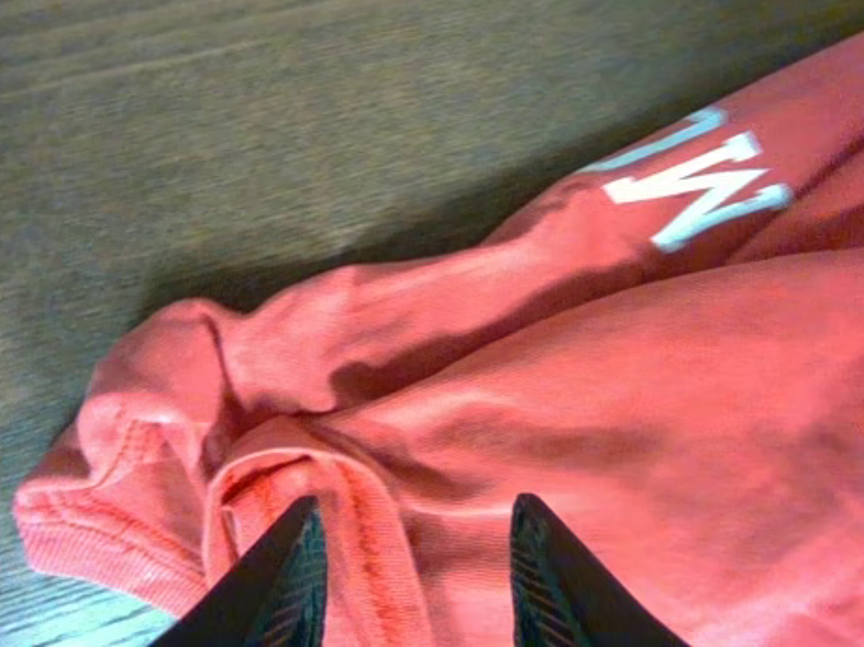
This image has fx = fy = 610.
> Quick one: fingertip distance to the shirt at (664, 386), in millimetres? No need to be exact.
The shirt at (664, 386) is located 100 mm from the end effector's fingertips.
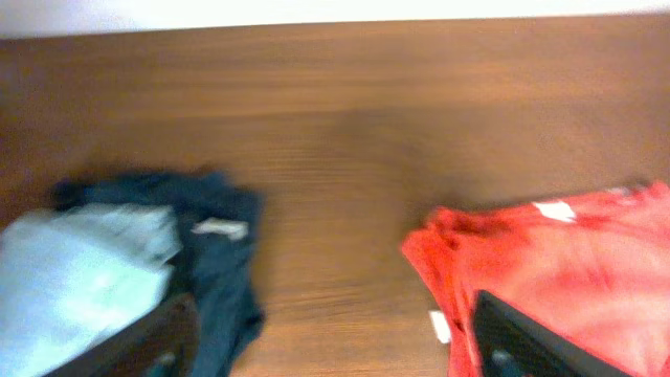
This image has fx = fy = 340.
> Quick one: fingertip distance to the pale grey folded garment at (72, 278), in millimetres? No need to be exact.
The pale grey folded garment at (72, 278) is located 345 mm from the end effector's fingertips.
